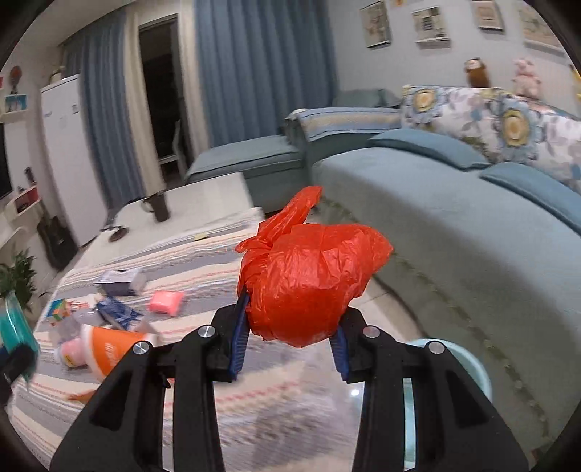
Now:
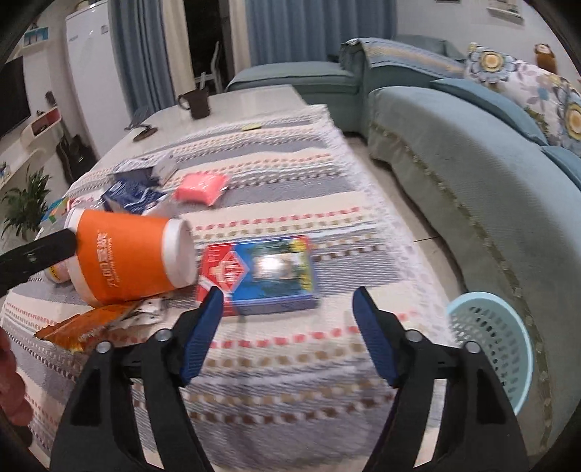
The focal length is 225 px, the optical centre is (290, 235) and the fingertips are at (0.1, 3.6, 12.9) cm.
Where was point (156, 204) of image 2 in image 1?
[138, 323]
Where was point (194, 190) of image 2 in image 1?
[160, 305]
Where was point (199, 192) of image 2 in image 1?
[164, 306]
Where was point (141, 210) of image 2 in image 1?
[128, 324]
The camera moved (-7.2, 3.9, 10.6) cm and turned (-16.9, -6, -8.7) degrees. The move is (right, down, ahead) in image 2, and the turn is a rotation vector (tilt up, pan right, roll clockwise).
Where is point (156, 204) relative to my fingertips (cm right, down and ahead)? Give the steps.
Match in image 1: (138, 323)
Lens distortion: too large to triangulate
Depth by eye ≈ 17.2 cm
Right of the camera ≈ -11.8 cm
Down from the camera ≈ -2.7 cm
Offset = (right, down, depth) − fingertips = (-11.8, -2.7, 17.2) − (0.1, 3.6, 12.9) = (-11.9, -6.3, 4.3) cm
Between the fingers? no
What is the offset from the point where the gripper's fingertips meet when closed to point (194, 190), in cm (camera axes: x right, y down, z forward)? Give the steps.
Match in image 1: (160, 305)
Lens distortion: too large to triangulate
Depth by eye ≈ 24.3 cm
Right of the camera ≈ -11.3 cm
Down from the camera ≈ -5.3 cm
Offset = (right, down, depth) − fingertips = (-11.3, -5.3, 24.3) − (0.1, 3.6, 12.9) = (-11.4, -8.9, 11.4) cm
Between the fingers? no
